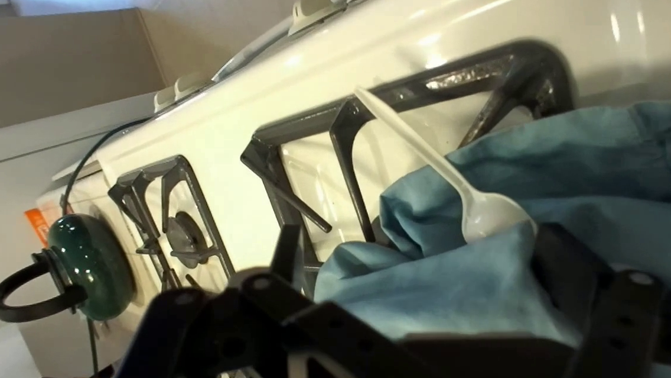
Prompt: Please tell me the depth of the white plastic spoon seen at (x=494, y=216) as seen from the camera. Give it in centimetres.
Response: 17.7 centimetres

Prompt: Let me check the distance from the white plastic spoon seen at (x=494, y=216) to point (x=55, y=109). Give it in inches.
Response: 104.8 inches

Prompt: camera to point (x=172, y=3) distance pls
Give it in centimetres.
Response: 232.4 centimetres

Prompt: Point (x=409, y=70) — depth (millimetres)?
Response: 254 millimetres

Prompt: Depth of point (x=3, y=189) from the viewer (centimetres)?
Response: 132.8 centimetres

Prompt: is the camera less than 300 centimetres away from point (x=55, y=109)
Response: Yes

